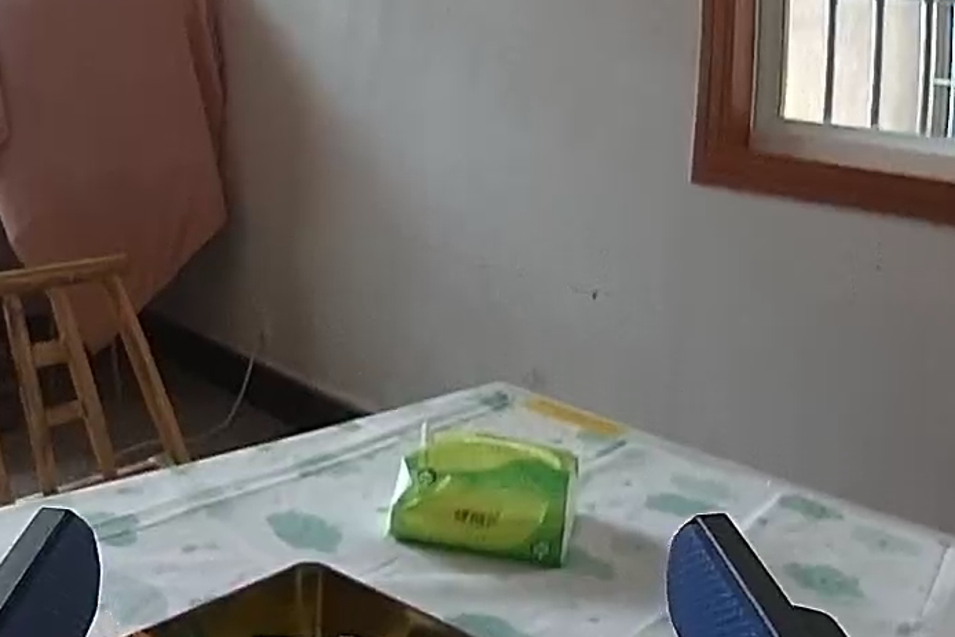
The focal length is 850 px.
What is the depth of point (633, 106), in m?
1.536
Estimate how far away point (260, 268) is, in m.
2.485
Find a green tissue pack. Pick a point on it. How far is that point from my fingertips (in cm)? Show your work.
Where the fingertips would meet: at (386, 524), depth ≈ 12.9 cm
Green tissue pack: at (471, 490), depth ≈ 61.6 cm
Ahead = object depth - fingertip depth = 61.6 - 12.9 = 48.7 cm
Right of the fingertips ≈ 6.7 cm
Down from the fingertips ≈ 11.1 cm
Total distance = sqrt(ahead^2 + right^2 + down^2) = sqrt(48.7^2 + 6.7^2 + 11.1^2) = 50.4 cm
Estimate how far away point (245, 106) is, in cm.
247.0
